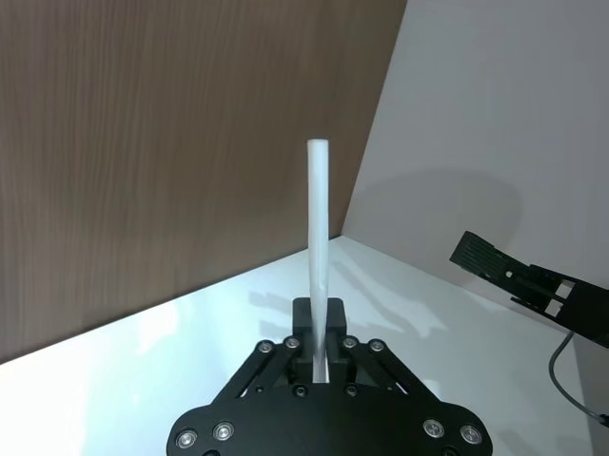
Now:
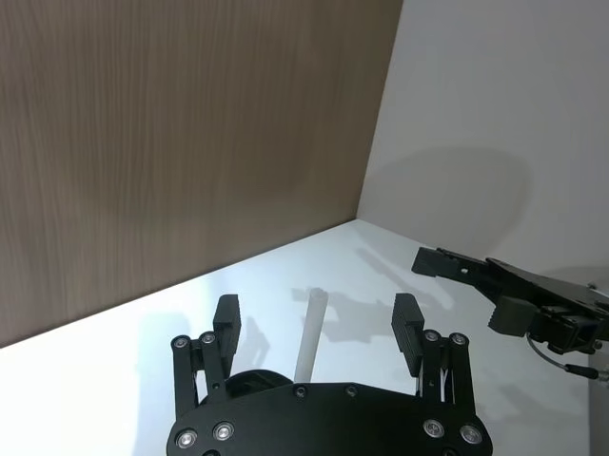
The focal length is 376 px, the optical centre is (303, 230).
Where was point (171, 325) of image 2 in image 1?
[149, 354]
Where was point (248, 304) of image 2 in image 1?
[235, 329]
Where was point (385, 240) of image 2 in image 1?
[371, 259]
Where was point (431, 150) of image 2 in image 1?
[422, 170]
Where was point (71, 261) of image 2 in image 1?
[34, 279]
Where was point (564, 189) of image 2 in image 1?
[553, 218]
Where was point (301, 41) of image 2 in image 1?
[303, 47]
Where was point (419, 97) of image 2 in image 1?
[412, 115]
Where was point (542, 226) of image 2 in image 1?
[529, 253]
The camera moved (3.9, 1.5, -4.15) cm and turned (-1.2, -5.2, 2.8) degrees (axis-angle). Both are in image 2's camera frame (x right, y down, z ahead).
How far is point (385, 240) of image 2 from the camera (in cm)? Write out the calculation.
In image 1: (371, 259)
Lens distortion: small
Without the rotation = (371, 259) rotated by (1.2, 5.2, -2.8) degrees = (408, 247)
Disparity in x = 408 − 385 = 23 px
Pixels from centre = 408 − 303 = 105 px
Depth = (focal length × move right − pixels from centre × move ahead) / disparity = (376 × 3.9 − 105 × (-4.15)) / 23 = (1466.4 − (-435.75)) / 23 = 1902.15 / 23 = 82.7 cm
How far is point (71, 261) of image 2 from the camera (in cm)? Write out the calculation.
In image 1: (34, 279)
Lens distortion: small
Without the rotation = (34, 279) rotated by (1.2, 5.2, -2.8) degrees = (85, 280)
Disparity in y = 280 − 261 = 19 px
Pixels from centre = 280 − 230 = 50 px
Depth = (focal length × move down − pixels from centre × move ahead) / disparity = (376 × 1.5 − 50 × (-4.15)) / 19 = (564 − (-207.5)) / 19 = 771.5 / 19 = 40.6 cm
